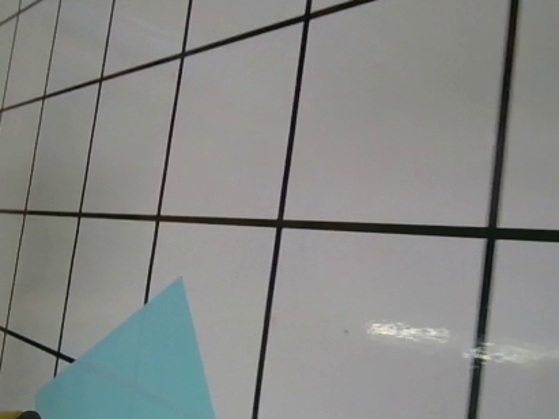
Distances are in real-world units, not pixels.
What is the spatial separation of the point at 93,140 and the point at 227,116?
0.150 m

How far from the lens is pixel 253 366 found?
24.4 cm

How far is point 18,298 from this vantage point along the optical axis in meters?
0.440

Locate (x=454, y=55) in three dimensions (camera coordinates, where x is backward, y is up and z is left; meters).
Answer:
(-0.201, 0.057, -0.065)

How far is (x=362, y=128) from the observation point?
226mm

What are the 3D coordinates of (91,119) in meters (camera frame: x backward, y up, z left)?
(-0.401, 0.066, 0.138)

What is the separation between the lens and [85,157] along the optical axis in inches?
15.65

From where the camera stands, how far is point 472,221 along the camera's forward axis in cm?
18.5

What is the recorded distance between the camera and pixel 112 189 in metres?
0.362

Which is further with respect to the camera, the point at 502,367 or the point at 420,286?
the point at 420,286

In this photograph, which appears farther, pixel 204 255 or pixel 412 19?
pixel 204 255

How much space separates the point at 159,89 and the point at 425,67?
187 mm

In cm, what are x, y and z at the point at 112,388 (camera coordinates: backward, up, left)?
(-32.2, -10.9, 10.1)

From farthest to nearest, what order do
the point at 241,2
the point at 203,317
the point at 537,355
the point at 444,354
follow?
the point at 241,2 > the point at 203,317 > the point at 444,354 > the point at 537,355

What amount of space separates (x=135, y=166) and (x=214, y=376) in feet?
0.492

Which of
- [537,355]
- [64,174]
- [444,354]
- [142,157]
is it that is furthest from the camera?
[64,174]

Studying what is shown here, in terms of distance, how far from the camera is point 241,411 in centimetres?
24.5

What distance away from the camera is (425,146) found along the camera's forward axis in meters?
0.203

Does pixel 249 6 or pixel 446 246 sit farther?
pixel 249 6

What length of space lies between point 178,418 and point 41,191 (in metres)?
0.252

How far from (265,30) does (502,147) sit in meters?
0.147

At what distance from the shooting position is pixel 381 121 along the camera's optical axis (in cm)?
22.0
